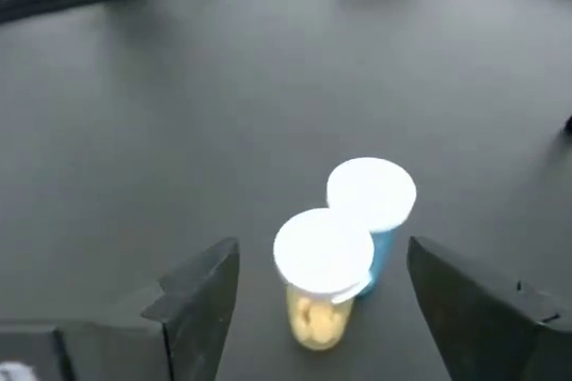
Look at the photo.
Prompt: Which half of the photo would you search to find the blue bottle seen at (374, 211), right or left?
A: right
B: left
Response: A

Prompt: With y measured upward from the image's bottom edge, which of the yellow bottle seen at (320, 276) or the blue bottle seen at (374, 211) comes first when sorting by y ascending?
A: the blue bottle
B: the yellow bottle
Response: B

